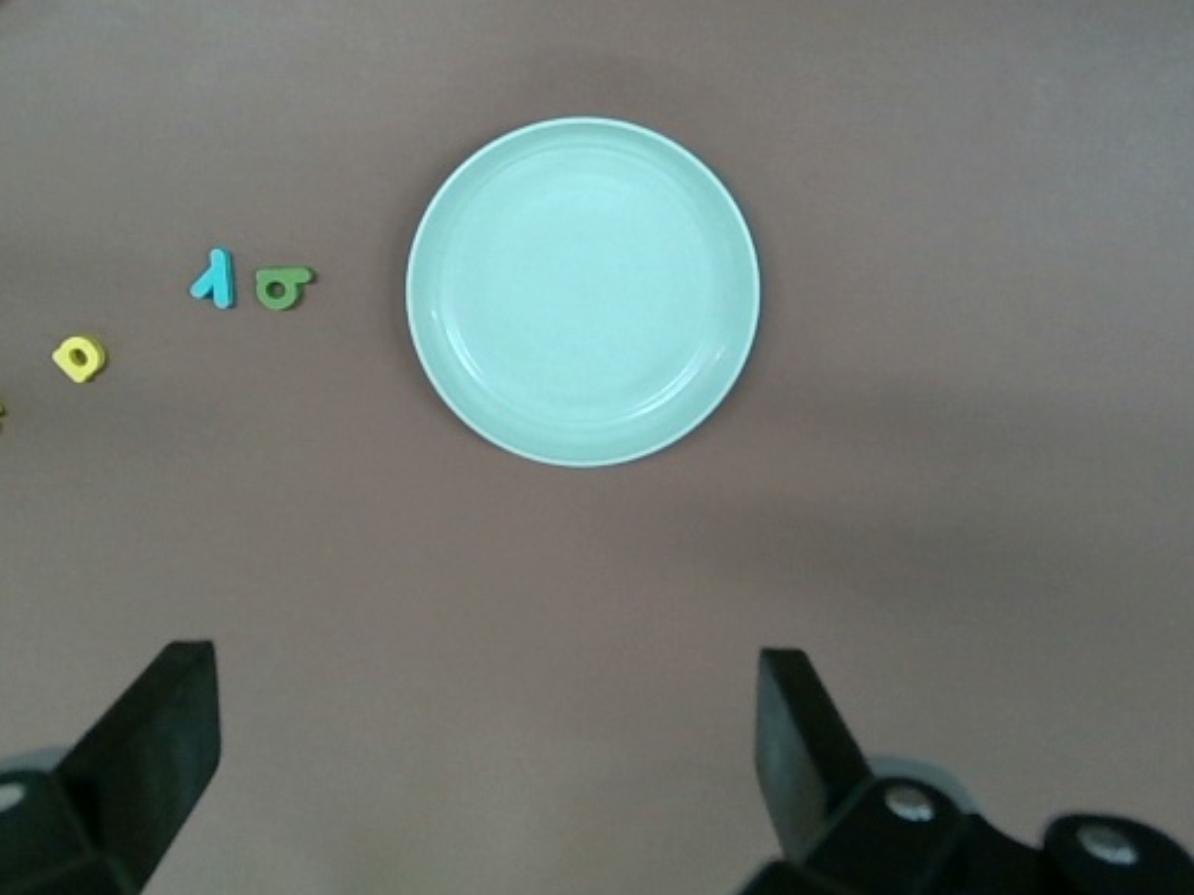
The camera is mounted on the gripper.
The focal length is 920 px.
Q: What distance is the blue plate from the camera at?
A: 537 mm
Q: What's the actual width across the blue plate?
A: 197 mm
